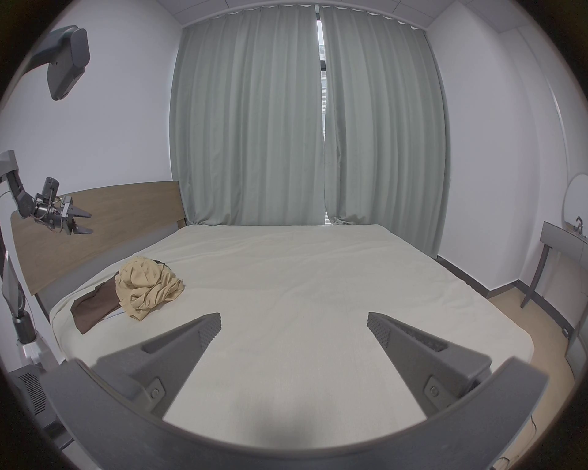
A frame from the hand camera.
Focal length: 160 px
Pixel (335, 367) and pixel (165, 201): distance (metres)? Digits only.
=> 1.66
How far away does pixel (335, 367) sit from the point where this was shot (metres)? Digits only.
=> 0.28
What is the distance between the camera and pixel (303, 232) (metres)? Digits only.
=> 1.25
Compare the depth of pixel (200, 247) and pixel (421, 234). Which is farther?
=> pixel (421, 234)
distance from pixel (200, 247) to pixel (421, 234) (metres)? Digits only.
=> 2.01
How far does pixel (165, 201) lie from the point of view of this shot (metres)? Digits only.
=> 1.19
Now find how far pixel (420, 184) is from pixel (239, 187). Measure in metres. Digits only.
=> 1.74
